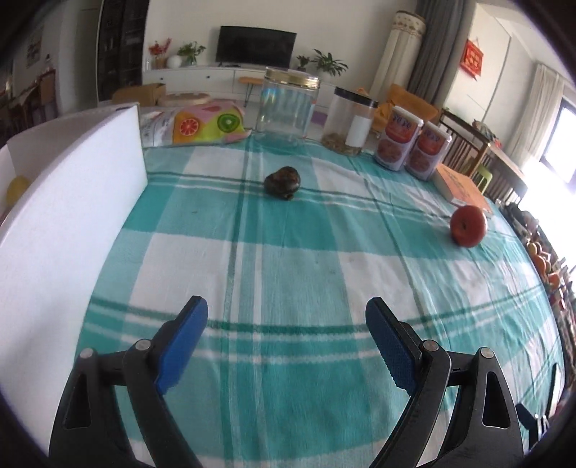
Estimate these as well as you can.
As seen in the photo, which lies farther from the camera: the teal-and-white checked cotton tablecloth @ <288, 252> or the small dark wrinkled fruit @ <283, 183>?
the small dark wrinkled fruit
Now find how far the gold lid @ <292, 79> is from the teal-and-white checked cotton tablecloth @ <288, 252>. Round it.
26 cm
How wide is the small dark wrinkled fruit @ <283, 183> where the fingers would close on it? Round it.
4 cm
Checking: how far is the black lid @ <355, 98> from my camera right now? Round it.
31 cm
